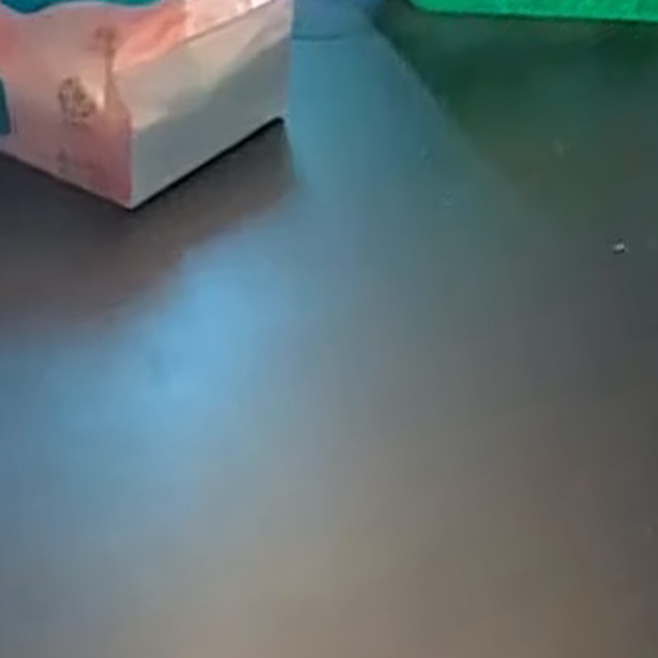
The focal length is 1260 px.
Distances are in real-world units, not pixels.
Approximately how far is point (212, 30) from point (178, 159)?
46 millimetres

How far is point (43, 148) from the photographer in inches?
16.82

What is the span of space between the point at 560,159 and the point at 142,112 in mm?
158

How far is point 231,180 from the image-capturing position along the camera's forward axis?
453 mm

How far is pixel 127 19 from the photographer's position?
0.416 m

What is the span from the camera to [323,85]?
0.514 metres

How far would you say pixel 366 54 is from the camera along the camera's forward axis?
0.515 m

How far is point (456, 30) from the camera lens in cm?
57.0

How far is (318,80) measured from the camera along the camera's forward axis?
1.693 ft

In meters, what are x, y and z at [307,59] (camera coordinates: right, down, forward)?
(-0.009, -0.114, 0.529)

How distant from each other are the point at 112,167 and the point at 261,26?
79 mm

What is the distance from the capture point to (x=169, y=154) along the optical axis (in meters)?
0.421

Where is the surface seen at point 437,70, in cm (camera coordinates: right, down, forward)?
(5.1, -12.0, 57.9)

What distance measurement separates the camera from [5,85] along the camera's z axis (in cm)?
41.8

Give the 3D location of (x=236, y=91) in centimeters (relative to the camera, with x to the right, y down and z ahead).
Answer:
(-3.3, -8.4, 44.6)
